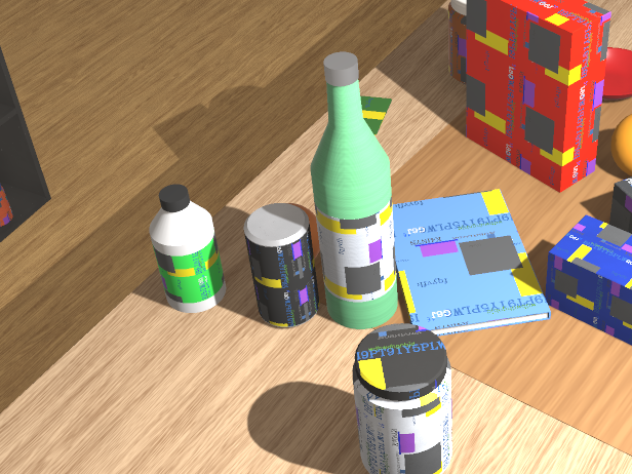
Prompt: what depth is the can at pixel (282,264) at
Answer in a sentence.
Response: The depth of the can at pixel (282,264) is 1025 millimetres.

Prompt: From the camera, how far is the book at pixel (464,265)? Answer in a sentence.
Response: Seen from the camera, the book at pixel (464,265) lies at a depth of 1119 millimetres.

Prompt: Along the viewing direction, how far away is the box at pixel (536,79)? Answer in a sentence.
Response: The camera depth at the box at pixel (536,79) is 1153 millimetres.

